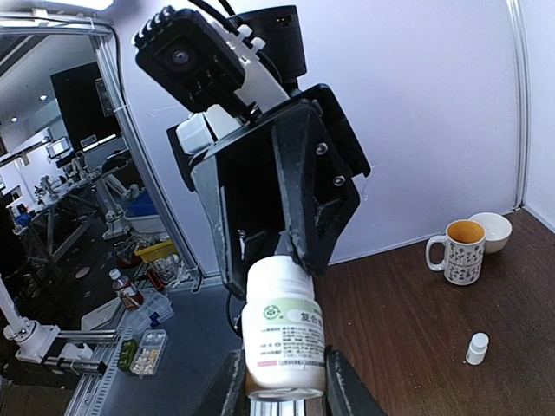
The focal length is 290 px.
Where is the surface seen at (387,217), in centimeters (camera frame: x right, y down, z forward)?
(28.2, 3.2, 75.2)

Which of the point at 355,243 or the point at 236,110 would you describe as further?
the point at 355,243

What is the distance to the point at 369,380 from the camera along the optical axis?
435 millimetres

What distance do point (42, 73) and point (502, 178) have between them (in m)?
4.699

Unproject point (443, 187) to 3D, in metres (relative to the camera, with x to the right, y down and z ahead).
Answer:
(0.436, -0.049, 0.711)

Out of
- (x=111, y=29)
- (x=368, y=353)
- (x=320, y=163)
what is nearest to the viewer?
(x=320, y=163)

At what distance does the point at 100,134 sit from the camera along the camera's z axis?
0.704 metres

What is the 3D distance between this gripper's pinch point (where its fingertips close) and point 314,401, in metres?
0.440

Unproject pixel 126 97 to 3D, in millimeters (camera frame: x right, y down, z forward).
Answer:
(-373, -261, 607)

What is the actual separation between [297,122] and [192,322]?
674 millimetres

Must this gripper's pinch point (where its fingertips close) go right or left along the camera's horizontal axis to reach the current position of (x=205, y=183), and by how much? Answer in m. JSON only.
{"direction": "left", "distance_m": 0.041}

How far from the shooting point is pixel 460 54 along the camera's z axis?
55.4cm

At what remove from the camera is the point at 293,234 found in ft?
0.351

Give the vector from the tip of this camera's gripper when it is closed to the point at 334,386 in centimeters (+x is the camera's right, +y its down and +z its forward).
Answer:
(1.3, -0.3, -2.0)

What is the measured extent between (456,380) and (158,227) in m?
0.938

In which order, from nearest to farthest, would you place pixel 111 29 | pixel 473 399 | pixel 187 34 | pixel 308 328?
pixel 308 328, pixel 187 34, pixel 473 399, pixel 111 29

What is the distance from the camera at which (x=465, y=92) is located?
59.6 cm

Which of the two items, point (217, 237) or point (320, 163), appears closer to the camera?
point (217, 237)

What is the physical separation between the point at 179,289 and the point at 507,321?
0.829 meters

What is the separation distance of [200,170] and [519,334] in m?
0.593

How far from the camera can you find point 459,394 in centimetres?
34.7

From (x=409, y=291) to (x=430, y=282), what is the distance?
5.5 cm

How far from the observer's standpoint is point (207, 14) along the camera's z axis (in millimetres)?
119

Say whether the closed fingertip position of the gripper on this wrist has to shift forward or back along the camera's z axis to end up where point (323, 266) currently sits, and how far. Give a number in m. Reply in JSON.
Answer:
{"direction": "forward", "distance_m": 0.020}

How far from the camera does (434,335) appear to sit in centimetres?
46.6

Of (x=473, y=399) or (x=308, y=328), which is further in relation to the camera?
(x=473, y=399)

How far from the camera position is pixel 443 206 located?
2.415 ft
